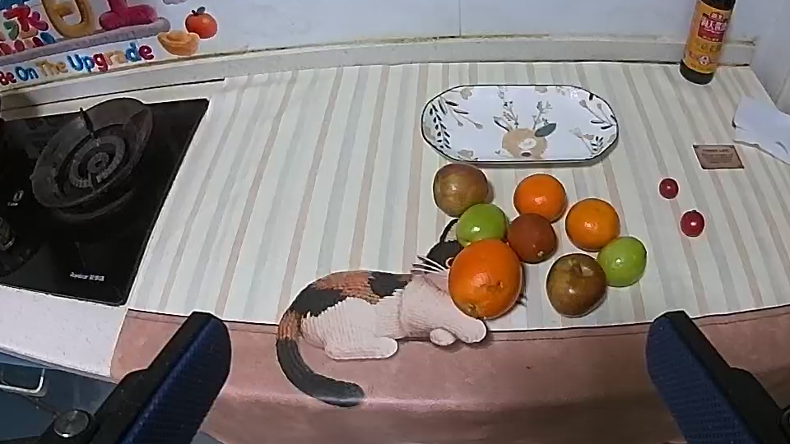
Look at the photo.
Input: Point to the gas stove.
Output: (x=54, y=184)
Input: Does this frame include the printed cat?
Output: yes
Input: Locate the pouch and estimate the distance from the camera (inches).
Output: I can't see the pouch here.
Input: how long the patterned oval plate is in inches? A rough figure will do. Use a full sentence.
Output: The actual length of the patterned oval plate is close to 11 in.
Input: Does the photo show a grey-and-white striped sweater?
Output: no
